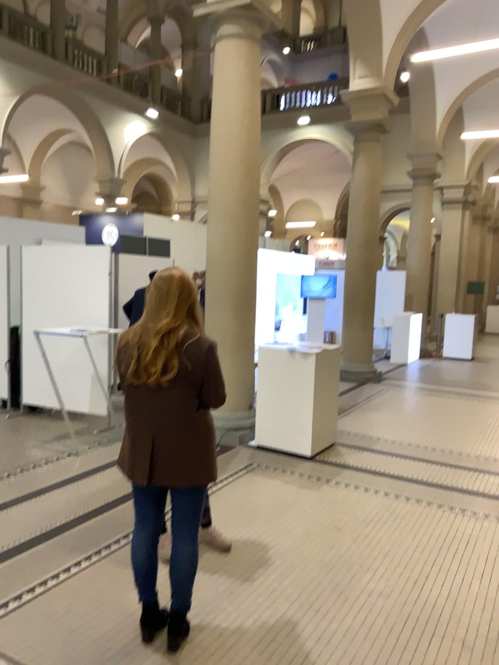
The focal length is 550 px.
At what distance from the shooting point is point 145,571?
8.02 feet

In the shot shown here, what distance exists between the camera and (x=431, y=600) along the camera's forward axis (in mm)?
2865

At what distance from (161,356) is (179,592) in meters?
1.05

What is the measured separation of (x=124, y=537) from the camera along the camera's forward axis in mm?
3438

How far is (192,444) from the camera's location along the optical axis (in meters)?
2.33

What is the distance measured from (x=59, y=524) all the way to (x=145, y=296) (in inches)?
77.9

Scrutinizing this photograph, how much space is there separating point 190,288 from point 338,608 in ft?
5.77

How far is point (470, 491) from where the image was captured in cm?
436

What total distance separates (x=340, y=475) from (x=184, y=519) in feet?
8.23

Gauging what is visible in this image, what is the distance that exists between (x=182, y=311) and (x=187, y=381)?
11.6 inches

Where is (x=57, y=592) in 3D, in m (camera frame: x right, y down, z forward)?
(-0.98, 1.33, 2.81)

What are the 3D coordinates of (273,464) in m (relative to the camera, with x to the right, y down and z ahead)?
(0.20, 1.18, 4.86)

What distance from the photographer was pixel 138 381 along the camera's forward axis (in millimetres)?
2307

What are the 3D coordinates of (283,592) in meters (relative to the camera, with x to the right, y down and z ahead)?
(0.17, 1.37, 2.89)

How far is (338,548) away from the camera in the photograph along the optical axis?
3391 millimetres

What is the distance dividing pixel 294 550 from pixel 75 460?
8.08ft

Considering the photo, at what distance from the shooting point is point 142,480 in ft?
7.68

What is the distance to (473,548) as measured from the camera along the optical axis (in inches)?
136
